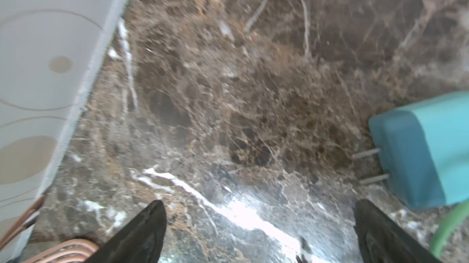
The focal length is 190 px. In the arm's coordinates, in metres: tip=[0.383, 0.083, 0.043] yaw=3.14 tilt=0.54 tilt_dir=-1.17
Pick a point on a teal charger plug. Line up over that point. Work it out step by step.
Teal charger plug: at (447, 143)
Going straight down, the gripper lands at: (269, 187)
Error right in the picture ≈ 0.087 m
Error up in the picture ≈ 0.033 m
Picture right, in the arm's axes = (cos(yaw), sin(yaw)) = (cos(3.14), sin(3.14)) = (-1.000, 0.002)
Picture up, in the arm's axes = (-sin(yaw), cos(yaw)) = (-0.002, -1.000)
Move = error right * picture right + error up * picture up = 0.087 * (-1.000, 0.002) + 0.033 * (-0.002, -1.000) = (-0.087, -0.033) m
New position = tip + move = (0.383, 0.083) + (-0.087, -0.033) = (0.296, 0.050) m
Length of the move = sqrt((-0.087)^2 + (-0.033)^2) = 0.093 m
Already lined up (within 0.02 m)? 0.093 >= 0.02, so no
